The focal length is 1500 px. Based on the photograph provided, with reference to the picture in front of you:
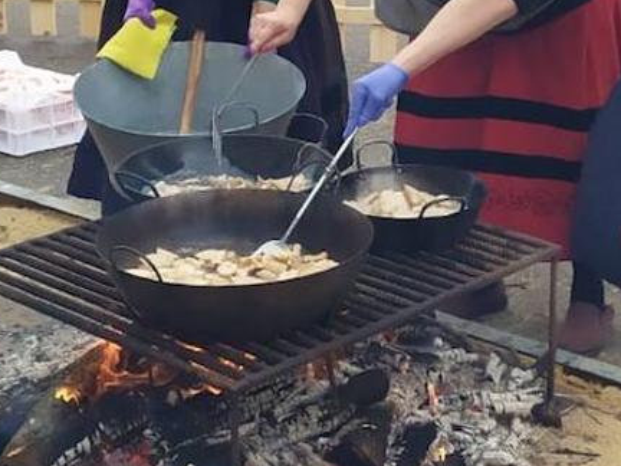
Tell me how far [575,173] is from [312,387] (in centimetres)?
110

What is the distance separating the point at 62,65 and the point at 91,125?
3.58 m

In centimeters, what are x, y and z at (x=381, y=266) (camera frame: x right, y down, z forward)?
(17, 8, 359)

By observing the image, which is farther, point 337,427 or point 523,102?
point 523,102

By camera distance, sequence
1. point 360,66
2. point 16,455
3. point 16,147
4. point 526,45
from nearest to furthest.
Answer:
point 16,455, point 526,45, point 16,147, point 360,66

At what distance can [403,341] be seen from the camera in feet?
13.7

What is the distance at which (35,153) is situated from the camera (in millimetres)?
6324

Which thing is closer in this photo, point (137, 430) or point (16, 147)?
point (137, 430)

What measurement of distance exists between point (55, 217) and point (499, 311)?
164cm

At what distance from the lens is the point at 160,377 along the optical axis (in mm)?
3629

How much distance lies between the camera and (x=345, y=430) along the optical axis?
3.59m

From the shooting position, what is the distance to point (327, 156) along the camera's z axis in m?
3.84

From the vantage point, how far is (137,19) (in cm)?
425

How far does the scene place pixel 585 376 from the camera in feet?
13.6

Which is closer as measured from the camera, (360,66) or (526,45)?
(526,45)

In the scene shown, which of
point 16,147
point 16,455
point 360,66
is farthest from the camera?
point 360,66

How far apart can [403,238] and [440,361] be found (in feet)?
2.01

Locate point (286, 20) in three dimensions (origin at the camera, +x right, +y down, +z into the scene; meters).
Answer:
(-0.07, -0.59, 4.12)

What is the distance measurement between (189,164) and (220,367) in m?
1.01

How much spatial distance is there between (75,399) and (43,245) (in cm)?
41

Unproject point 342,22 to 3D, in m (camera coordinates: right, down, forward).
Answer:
(0.17, -1.10, 7.80)

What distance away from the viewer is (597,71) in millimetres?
4290

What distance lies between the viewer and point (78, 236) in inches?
148
